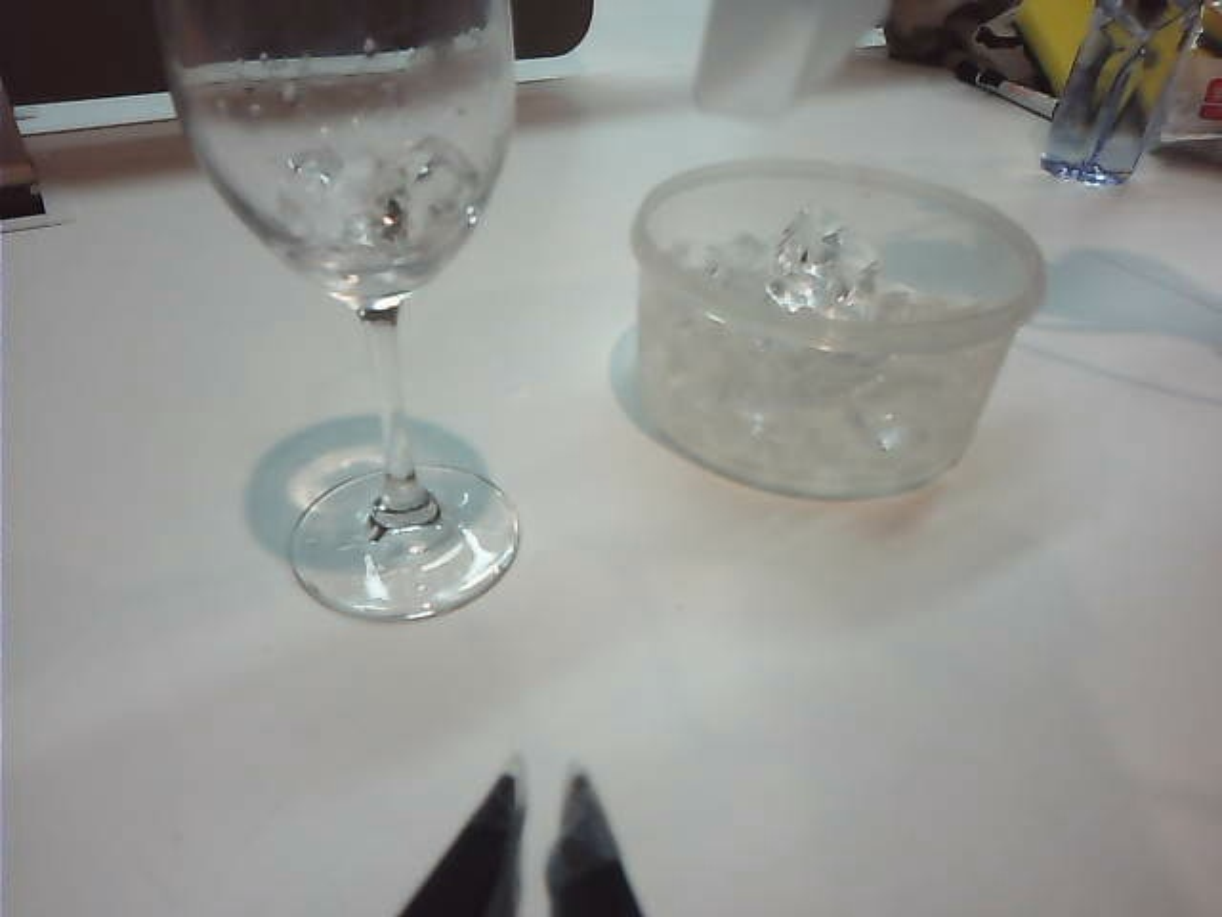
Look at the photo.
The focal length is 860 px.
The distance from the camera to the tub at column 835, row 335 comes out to 28.0 centimetres.
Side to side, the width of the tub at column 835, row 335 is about 13.9 centimetres.
